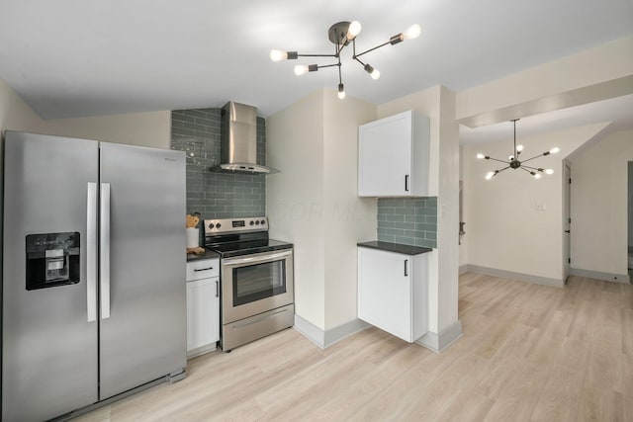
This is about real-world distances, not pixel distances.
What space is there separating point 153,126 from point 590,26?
3.50 m

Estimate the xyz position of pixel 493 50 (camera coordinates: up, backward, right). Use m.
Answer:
(1.15, -1.87, 1.27)

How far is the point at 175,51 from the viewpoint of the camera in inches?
64.1

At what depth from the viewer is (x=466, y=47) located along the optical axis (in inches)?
71.8

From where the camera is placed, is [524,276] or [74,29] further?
[524,276]

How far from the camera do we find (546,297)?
3.76 metres

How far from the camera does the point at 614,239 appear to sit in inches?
173

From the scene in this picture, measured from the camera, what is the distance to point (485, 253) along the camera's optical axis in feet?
16.6

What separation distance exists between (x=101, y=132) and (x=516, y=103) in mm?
3721

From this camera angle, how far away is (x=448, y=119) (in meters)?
2.53

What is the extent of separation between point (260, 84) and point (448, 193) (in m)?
2.05

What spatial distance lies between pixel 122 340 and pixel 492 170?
583cm

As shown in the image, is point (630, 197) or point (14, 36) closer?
point (14, 36)

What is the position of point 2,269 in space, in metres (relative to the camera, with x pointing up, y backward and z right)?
(-0.33, -1.45, -1.75)

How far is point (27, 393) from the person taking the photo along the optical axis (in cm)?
150

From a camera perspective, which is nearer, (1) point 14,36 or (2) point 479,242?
(1) point 14,36

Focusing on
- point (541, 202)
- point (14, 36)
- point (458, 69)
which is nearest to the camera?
point (14, 36)

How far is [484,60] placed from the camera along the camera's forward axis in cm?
201

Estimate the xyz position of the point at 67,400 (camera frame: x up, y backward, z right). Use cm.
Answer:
(-118, -161, -154)

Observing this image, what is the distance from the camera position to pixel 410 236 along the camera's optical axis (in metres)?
2.68

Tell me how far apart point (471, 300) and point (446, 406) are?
2286 mm

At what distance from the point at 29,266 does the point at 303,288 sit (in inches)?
80.2

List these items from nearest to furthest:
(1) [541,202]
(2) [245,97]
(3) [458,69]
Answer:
1. (3) [458,69]
2. (2) [245,97]
3. (1) [541,202]
